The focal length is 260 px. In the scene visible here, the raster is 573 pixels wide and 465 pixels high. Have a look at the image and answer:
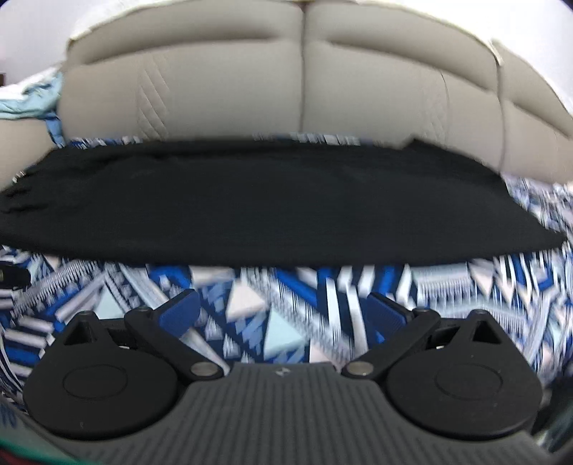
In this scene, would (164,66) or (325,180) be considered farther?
(164,66)

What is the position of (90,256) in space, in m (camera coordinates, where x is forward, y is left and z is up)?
(0.186, 0.166, -0.024)

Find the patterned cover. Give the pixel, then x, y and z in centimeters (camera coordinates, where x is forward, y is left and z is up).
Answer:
(287, 315), at (17.2, -0.2, -5.8)

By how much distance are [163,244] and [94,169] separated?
0.230m

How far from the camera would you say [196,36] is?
1.597 feet

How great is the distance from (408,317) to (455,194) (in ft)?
1.028

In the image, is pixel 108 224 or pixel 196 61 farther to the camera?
pixel 196 61

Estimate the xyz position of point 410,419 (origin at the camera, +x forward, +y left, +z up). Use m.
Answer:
(0.038, -0.025, -0.038)

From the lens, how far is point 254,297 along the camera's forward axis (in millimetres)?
181

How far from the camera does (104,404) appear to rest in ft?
0.122

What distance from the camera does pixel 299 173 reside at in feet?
0.989

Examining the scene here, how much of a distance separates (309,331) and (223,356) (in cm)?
5.7

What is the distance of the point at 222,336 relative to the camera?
0.156 metres

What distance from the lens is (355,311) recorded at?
0.178m

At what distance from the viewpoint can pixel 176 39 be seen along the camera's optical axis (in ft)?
1.582

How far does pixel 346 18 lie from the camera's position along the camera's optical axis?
505 mm

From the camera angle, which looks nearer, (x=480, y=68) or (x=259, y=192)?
(x=259, y=192)

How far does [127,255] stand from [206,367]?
172mm
